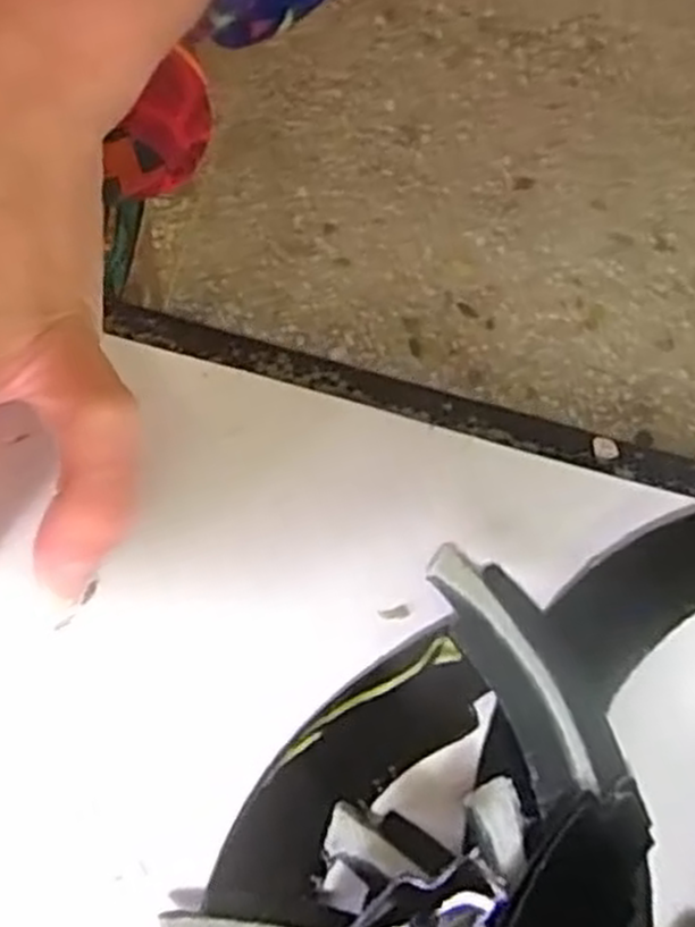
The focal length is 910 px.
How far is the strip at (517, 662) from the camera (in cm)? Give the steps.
Edge pixels: (452, 544), (576, 789)
Physical size ≈ 5.0 cm
Size in the image = √((576 - 452)² + (789 - 544)²) = 275 px
Depth = focal length · physical size / size in the image = 910 · 5.0 / 275 = 16.5 cm
